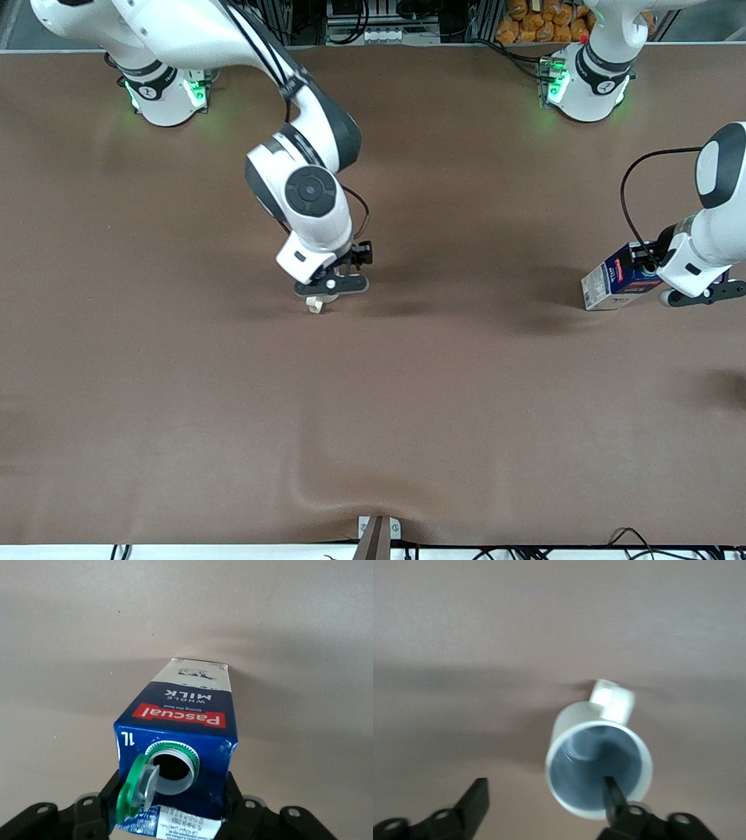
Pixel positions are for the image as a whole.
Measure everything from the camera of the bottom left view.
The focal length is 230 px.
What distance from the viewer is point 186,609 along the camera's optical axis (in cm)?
28.1

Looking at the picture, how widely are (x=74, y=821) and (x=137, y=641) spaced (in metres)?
0.241

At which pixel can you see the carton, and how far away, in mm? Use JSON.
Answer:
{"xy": [181, 717], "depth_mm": 143}

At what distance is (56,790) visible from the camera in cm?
41.2

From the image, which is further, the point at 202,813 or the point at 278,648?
the point at 278,648

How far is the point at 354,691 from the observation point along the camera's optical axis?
0.306 metres

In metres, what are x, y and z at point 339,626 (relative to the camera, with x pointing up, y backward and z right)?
(0.094, -0.277, 0.186)

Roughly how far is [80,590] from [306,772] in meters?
0.420

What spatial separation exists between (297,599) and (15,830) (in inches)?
12.59

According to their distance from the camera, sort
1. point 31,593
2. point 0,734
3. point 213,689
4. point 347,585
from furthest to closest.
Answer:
point 0,734, point 31,593, point 347,585, point 213,689

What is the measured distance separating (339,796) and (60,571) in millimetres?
527

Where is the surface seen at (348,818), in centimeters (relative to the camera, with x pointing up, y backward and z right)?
(-20.1, -39.1, 28.0)

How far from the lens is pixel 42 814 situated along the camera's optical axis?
0.100 m

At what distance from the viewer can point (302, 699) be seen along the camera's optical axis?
1.032ft

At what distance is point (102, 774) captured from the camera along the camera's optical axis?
1.280ft

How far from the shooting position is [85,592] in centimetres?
28.0

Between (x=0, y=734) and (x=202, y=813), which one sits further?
(x=0, y=734)

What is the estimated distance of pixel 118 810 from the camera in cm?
11.0
